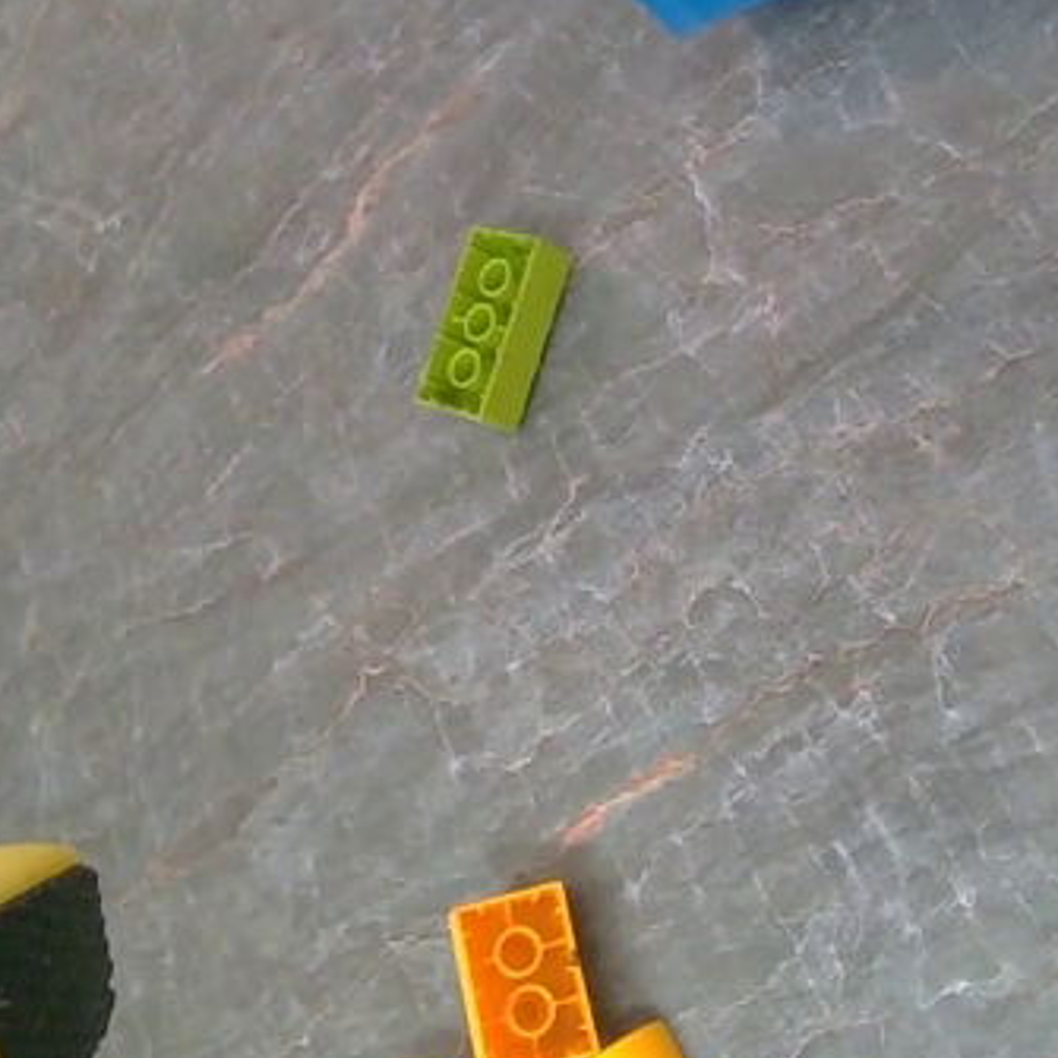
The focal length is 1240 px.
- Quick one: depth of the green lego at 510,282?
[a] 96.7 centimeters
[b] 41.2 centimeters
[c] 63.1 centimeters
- [b]
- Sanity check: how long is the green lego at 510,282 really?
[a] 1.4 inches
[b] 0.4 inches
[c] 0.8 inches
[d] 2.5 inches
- [d]
